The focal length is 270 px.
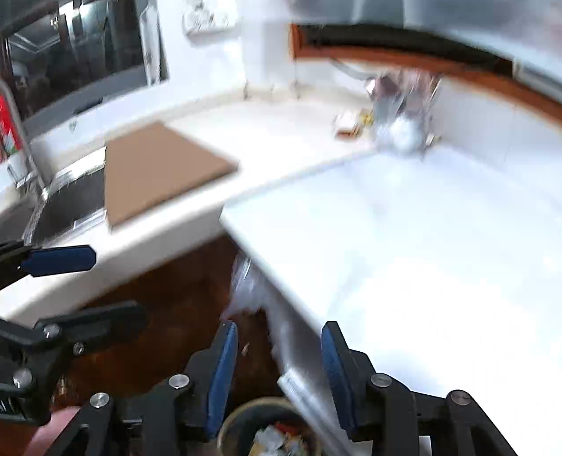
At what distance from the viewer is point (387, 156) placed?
1.004ft

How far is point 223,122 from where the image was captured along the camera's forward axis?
1.571ft

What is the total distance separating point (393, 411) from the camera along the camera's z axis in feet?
0.18

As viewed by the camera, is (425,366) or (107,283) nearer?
(425,366)

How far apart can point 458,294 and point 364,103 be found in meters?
0.51

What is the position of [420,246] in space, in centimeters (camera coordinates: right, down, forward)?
(10.3, 1.1, 18.2)

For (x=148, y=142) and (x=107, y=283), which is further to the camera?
(x=148, y=142)

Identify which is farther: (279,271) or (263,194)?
(263,194)

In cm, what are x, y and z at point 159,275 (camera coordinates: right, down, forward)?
(-12.1, 4.5, 25.1)

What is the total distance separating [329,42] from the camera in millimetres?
538

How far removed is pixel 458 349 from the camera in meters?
0.12

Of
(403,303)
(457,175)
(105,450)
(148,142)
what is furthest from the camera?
(148,142)

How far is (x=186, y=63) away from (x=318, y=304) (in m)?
0.79

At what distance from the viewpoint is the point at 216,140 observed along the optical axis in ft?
1.29

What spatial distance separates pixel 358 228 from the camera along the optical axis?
0.670 feet

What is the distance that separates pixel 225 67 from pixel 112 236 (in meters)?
0.72

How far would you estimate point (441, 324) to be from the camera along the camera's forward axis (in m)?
0.13

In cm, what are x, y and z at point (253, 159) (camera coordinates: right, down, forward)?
(-3.1, -8.0, 31.2)

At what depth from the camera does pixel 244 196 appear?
0.844 feet

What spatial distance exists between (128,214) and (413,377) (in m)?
0.27

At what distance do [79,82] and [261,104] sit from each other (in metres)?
0.60

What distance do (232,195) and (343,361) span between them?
0.20m

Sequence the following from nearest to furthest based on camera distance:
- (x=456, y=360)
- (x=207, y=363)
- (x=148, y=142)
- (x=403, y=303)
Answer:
(x=207, y=363) → (x=456, y=360) → (x=403, y=303) → (x=148, y=142)
